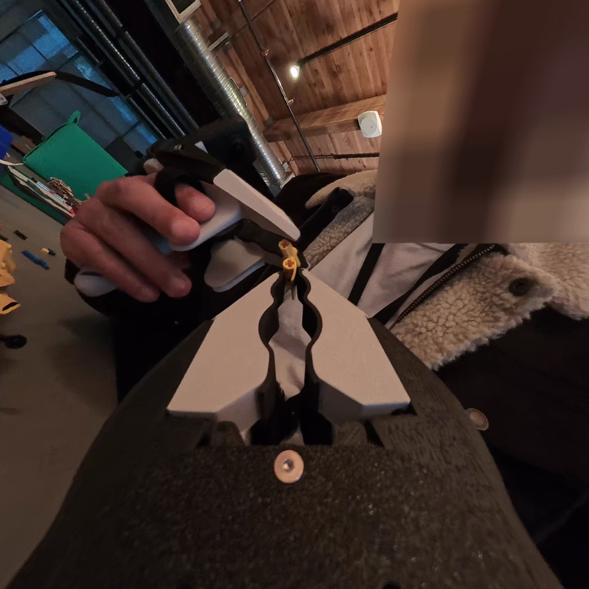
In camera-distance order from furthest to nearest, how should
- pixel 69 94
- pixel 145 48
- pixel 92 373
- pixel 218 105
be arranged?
pixel 69 94 → pixel 145 48 → pixel 218 105 → pixel 92 373

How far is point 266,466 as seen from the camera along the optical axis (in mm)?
50

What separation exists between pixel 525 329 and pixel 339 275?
0.171 metres

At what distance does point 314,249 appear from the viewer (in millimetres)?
311

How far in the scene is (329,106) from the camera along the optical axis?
3.263 meters

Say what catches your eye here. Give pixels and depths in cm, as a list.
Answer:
- metal duct [223,95]: 314.4 cm

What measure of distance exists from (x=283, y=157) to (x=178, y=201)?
4.936 m

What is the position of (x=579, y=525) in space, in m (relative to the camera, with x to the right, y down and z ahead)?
(0.184, 0.150, 0.160)

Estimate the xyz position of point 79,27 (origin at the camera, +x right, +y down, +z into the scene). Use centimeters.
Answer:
(-395.3, -491.3, 454.6)

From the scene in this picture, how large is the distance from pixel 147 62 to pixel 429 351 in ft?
20.336

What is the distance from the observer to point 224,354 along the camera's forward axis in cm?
7.9

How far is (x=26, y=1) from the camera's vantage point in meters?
4.116

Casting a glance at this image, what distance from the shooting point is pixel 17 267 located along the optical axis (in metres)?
0.288

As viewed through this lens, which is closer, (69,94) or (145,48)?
(145,48)

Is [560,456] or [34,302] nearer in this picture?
[560,456]

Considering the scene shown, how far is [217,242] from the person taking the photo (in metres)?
0.202

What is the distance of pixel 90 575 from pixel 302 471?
0.117ft

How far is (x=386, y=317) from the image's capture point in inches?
10.34
